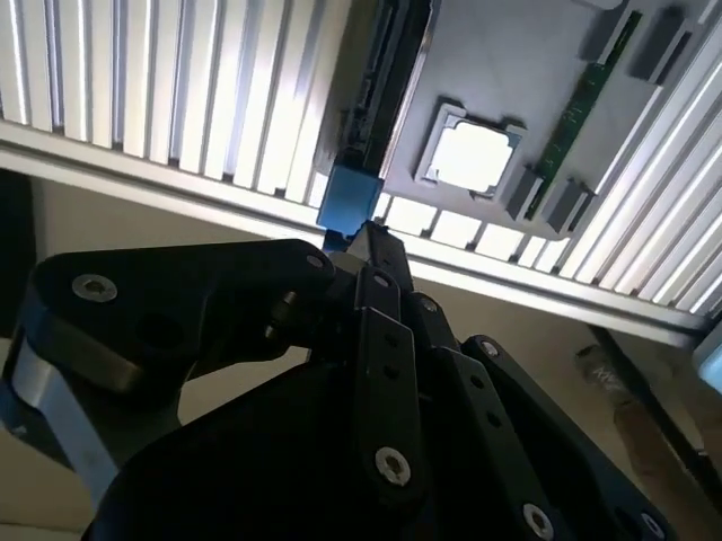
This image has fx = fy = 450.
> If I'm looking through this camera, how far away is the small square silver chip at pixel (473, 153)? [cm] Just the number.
30.3
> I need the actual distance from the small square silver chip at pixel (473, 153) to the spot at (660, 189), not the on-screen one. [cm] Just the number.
16.0
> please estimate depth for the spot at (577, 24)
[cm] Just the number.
27.5
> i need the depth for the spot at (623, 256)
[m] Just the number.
0.372
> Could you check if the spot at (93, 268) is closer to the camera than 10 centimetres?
yes
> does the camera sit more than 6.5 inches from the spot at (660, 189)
yes
